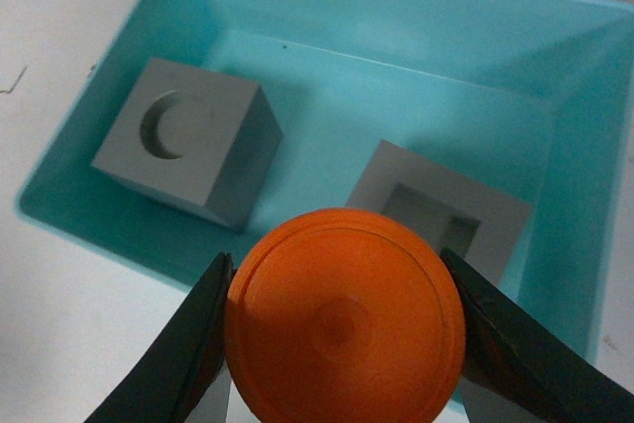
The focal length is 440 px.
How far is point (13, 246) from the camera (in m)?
0.373
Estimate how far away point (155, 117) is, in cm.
31.2
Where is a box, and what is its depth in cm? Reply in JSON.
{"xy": [46, 195], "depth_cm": 28.5}
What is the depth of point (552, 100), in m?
0.329
